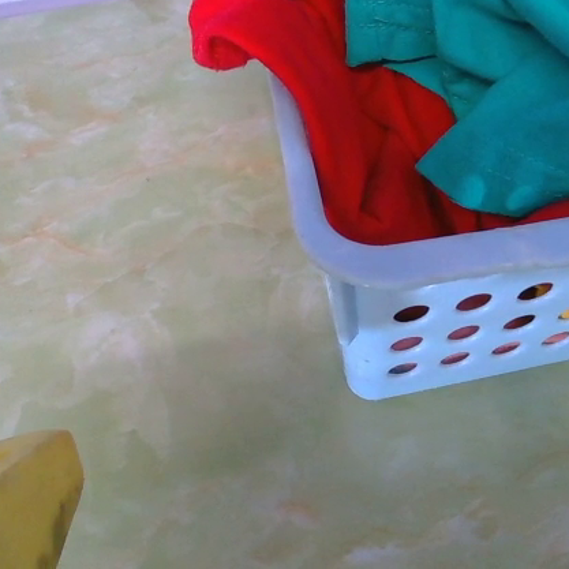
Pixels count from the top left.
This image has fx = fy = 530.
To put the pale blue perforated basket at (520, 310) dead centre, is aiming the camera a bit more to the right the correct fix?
Yes
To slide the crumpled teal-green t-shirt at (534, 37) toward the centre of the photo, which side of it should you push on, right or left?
Right
